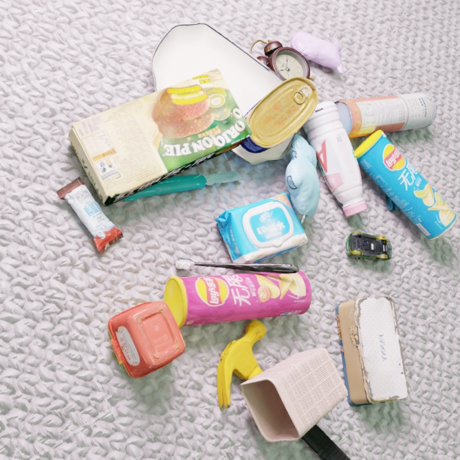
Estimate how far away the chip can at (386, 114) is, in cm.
116.6
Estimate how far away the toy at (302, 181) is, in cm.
100.8
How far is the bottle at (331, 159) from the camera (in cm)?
108.6
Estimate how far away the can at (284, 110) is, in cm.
100.0
